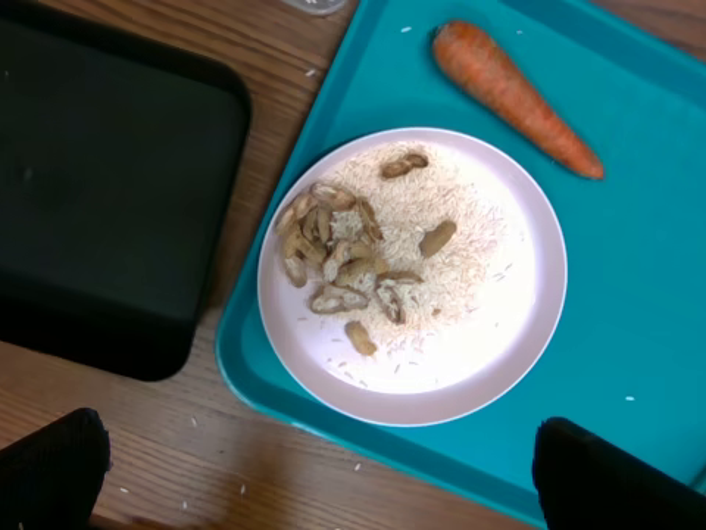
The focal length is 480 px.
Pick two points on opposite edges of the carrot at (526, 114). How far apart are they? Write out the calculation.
Actual size ≈ 12.3 cm
Edge pixels: (441, 29), (590, 177)
Size in the image = √((590 − 441)² + (177 − 29)²) = 210 px
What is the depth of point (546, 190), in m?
0.296
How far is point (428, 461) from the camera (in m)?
0.335
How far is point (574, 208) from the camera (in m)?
0.299
